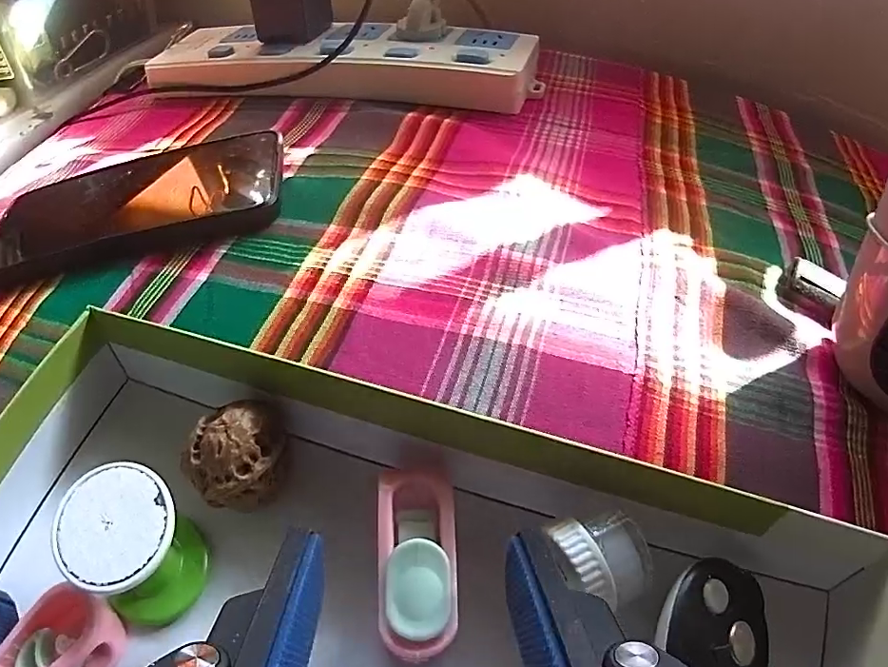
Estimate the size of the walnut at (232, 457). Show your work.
True size ≈ 2.7 cm
Edges: (228, 507), (238, 402)
Size in pixels = √((238 - 228)² + (507 - 402)²) = 105 px
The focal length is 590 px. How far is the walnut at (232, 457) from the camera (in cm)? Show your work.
Depth = focal length · true size / size in pixels = 590 · 2.7 / 105 = 15.2 cm
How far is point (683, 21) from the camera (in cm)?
32.1
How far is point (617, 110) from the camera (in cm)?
29.3
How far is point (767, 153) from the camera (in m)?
0.27
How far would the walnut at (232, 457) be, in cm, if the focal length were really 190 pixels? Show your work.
Depth = focal length · true size / size in pixels = 190 · 2.7 / 105 = 4.9 cm
